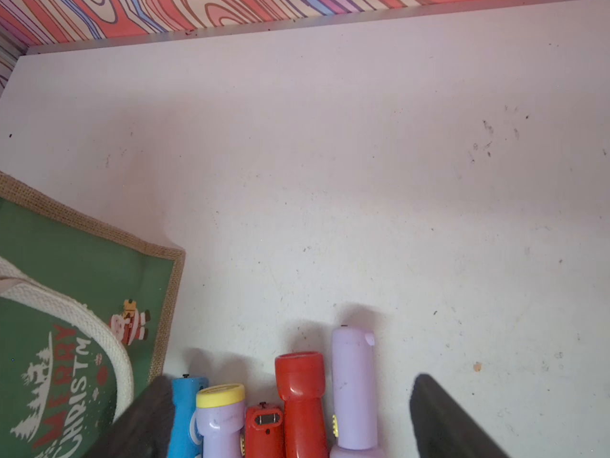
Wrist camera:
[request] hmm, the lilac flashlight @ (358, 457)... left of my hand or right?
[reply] right
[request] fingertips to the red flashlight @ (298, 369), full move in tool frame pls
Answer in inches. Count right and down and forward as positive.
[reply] 0.1, 6.1, 5.2
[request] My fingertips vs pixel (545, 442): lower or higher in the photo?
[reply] higher
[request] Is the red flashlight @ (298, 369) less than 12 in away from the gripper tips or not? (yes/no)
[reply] yes
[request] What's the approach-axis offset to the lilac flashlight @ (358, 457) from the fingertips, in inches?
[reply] 3.3
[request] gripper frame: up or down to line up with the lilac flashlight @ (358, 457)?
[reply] down
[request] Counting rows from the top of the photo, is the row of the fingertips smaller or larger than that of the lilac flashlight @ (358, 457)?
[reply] smaller
